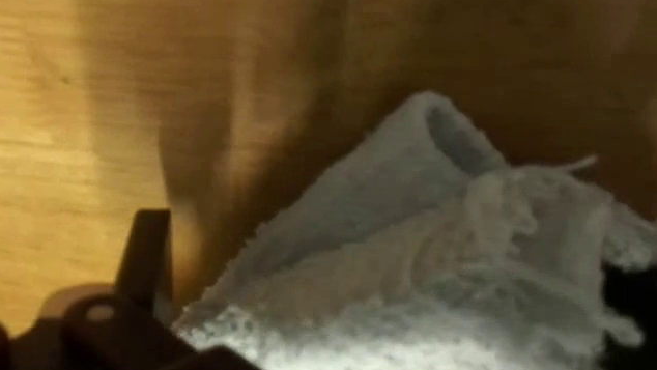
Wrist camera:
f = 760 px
1. Estimate how far from the lens pixel (x=548, y=254) is. Give it in cm. Digits only.
13.5
2. please estimate depth for the cloth at (x=395, y=336)
Give it in cm. Digits only.
13.9
3. Could you estimate how far pixel (x=503, y=50) is from the camera? Give it in cm. Digits only.
13.6
4. what is distance of pixel (x=596, y=305) to the camera
Give it in cm. Digits only.
13.5
5. Find the distance between pixel (x=396, y=268) and the camera. Give it in cm. Digits only.
13.8
